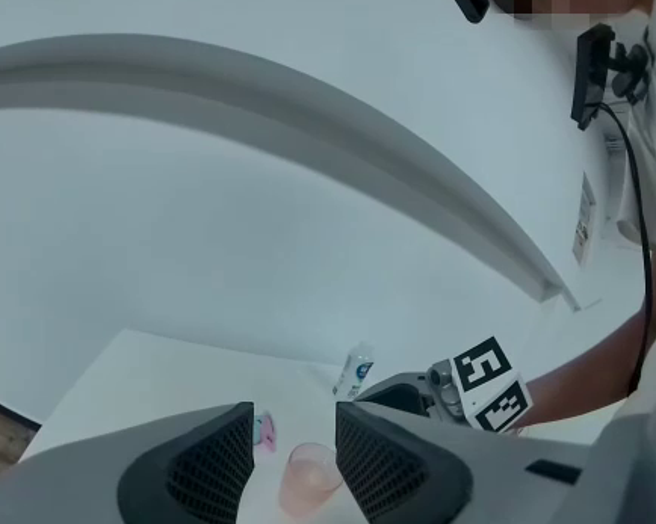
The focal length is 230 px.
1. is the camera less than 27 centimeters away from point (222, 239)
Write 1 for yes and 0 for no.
0
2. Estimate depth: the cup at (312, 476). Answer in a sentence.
I'd say 21.2 centimeters.
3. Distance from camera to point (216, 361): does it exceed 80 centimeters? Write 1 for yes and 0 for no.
0
